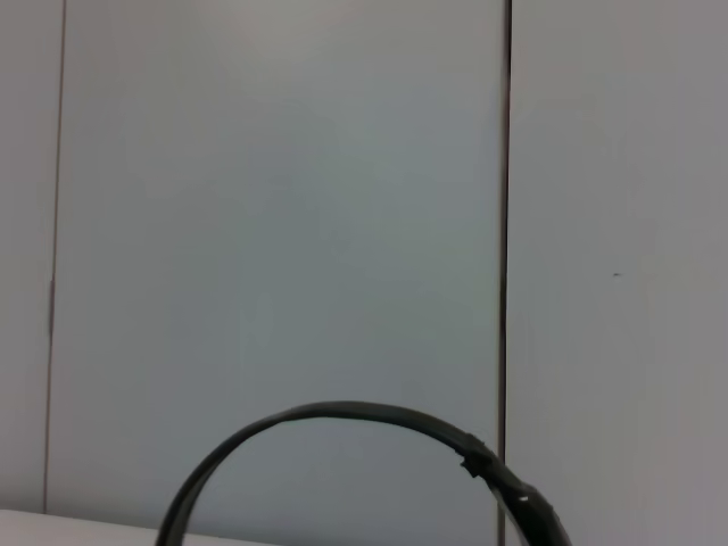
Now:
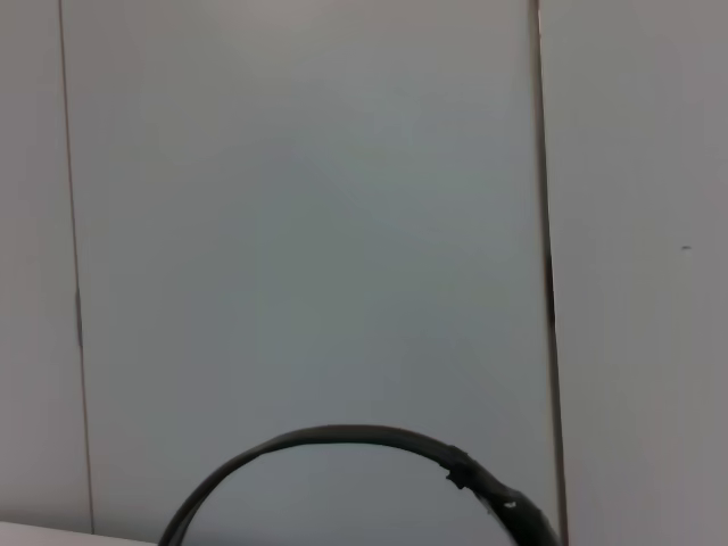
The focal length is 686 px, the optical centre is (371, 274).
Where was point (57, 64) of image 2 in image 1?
[56, 66]
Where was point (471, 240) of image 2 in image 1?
[439, 259]
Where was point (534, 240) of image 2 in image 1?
[492, 263]
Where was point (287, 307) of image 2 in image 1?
[264, 308]
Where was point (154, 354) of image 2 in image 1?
[127, 345]
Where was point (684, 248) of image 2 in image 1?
[615, 279]
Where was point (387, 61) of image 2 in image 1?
[376, 99]
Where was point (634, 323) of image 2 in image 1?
[571, 339]
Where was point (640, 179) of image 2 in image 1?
[584, 219]
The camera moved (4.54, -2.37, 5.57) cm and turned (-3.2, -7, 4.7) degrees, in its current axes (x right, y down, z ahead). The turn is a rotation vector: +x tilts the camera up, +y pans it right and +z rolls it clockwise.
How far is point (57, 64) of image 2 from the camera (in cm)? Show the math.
Match in image 1: (56, 66)
Lens distortion: small
Corrected for the turn = (56, 66) rotated by (3.2, 7, -4.7) degrees = (131, 57)
Parallax in x = 131 − 57 = 74 px
Pixels from centre = 131 − 371 = -240 px
Depth = (focal length × move right − pixels from centre × move ahead) / parallax = (686 × 4.54 − (-240) × 5.57) / 74 = (3114.44 − (-1336.8)) / 74 = 4451.24 / 74 = 60.2 cm
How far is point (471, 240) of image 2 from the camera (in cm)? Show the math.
Match in image 1: (439, 259)
Lens distortion: small
Corrected for the turn = (439, 259) rotated by (3.2, 7, -4.7) degrees = (522, 211)
Parallax in x = 522 − 471 = 51 px
Pixels from centre = 522 − 371 = 151 px
Depth = (focal length × move right − pixels from centre × move ahead) / parallax = (686 × 4.54 − 151 × 5.57) / 51 = (3114.44 − 841.07) / 51 = 2273.37 / 51 = 44.6 cm
